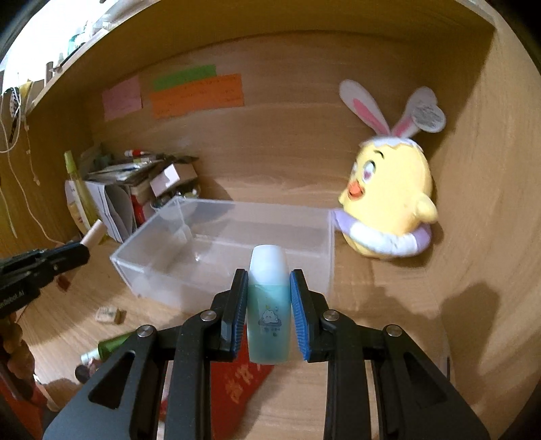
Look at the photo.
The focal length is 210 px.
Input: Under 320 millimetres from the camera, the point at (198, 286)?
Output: yes
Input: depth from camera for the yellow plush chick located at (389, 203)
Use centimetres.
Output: ~22.1 centimetres
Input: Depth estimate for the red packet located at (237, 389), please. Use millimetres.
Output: ~141 millimetres
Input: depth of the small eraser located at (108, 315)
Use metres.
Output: ~0.210 metres
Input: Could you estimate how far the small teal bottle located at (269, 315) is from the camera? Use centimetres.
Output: ~10.2 centimetres
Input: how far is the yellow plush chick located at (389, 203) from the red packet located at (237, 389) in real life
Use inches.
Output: ~10.1 inches
